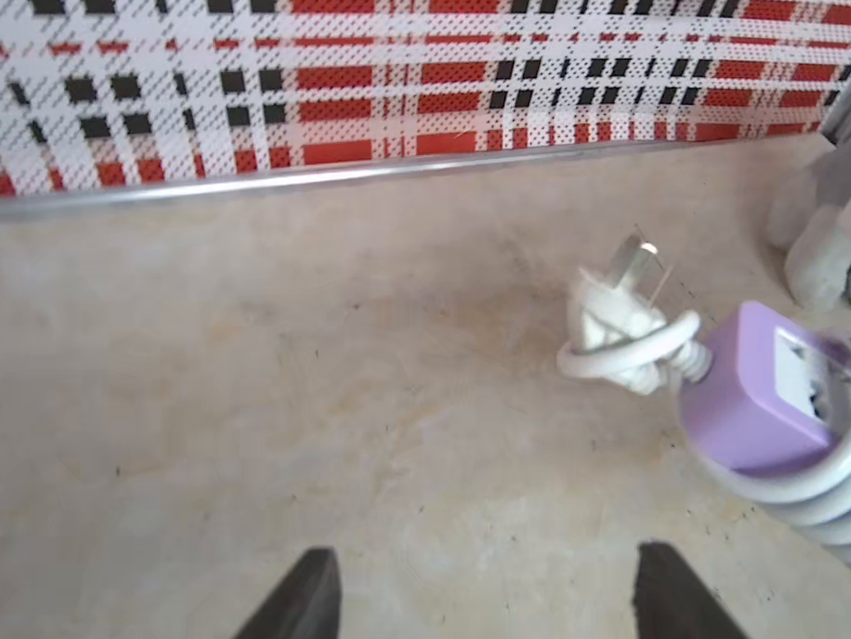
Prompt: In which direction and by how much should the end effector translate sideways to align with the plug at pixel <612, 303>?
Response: It's 42 mm right.

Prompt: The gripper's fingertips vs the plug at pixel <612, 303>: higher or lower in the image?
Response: In the image, the gripper's fingertips appear lower than the plug at pixel <612, 303>.

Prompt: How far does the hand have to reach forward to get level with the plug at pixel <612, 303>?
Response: Still 92 mm.

